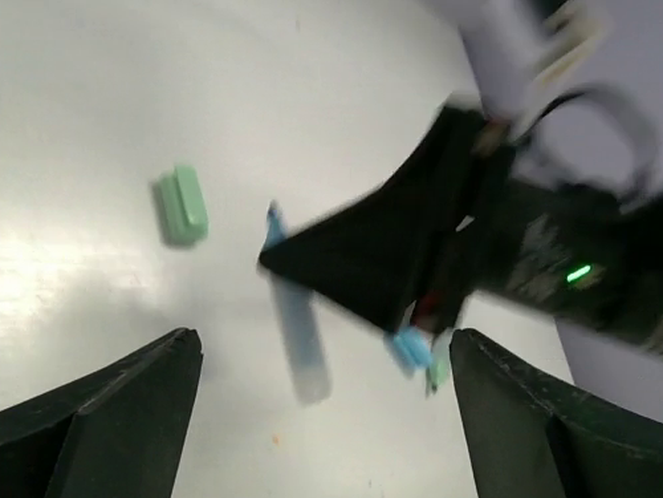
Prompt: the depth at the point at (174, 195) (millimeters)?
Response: Approximately 304 millimeters

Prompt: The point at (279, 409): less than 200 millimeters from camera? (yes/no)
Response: No

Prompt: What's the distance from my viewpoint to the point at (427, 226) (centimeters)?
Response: Approximately 20.6 centimeters

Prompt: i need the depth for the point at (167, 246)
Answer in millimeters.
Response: Approximately 301 millimeters

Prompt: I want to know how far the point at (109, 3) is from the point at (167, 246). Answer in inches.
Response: Approximately 6.3 inches

